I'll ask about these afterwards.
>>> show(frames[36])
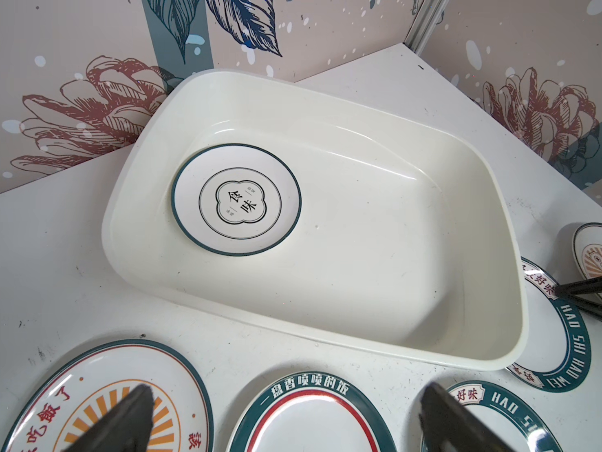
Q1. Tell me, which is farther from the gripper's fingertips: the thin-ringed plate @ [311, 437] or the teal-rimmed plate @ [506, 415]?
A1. the teal-rimmed plate

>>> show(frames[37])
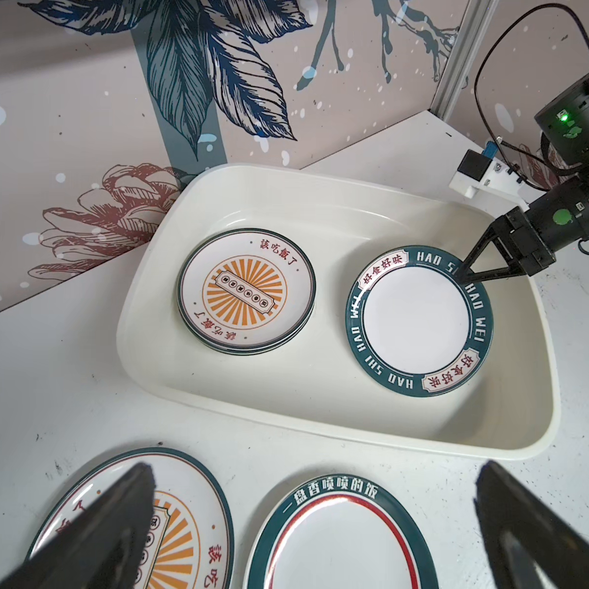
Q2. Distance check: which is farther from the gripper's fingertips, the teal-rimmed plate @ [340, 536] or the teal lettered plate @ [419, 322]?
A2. the teal lettered plate

